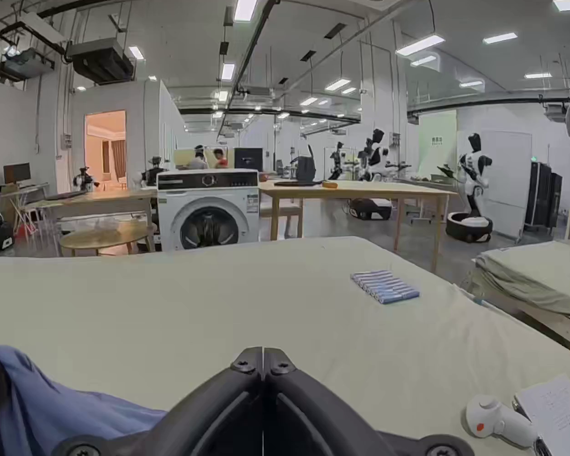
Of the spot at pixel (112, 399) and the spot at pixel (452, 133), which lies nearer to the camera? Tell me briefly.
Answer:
I'd say the spot at pixel (112, 399).
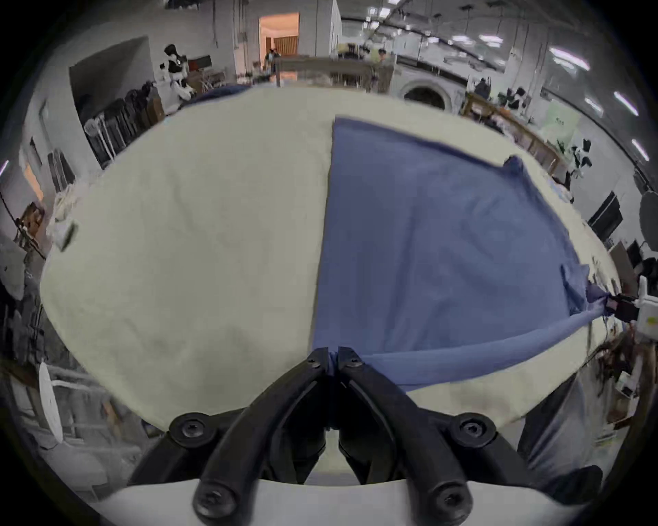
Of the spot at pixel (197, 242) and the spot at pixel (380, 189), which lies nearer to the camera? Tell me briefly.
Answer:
I'd say the spot at pixel (197, 242).
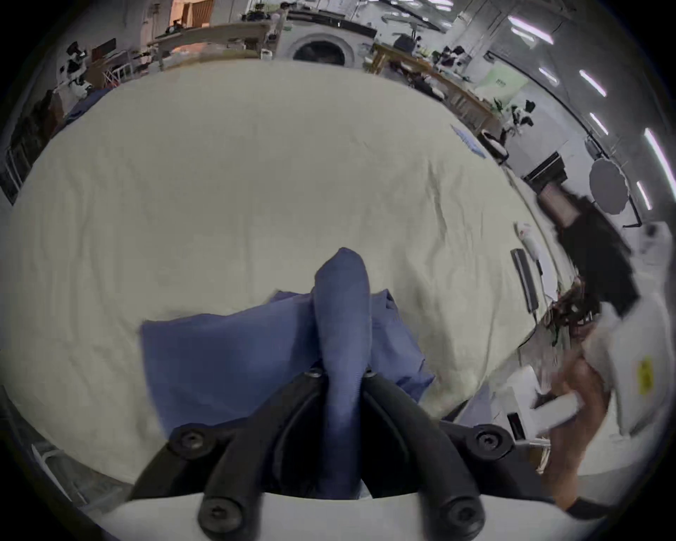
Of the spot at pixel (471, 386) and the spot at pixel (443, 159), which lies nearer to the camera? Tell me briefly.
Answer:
I'd say the spot at pixel (471, 386).
